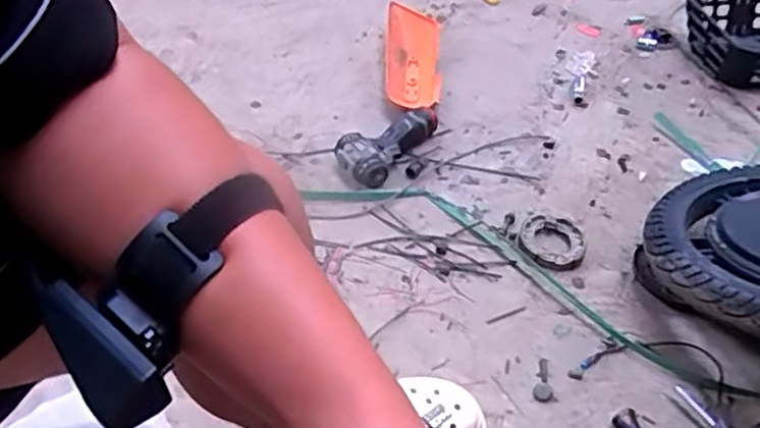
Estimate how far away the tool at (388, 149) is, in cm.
121.1
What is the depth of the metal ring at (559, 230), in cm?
107.6
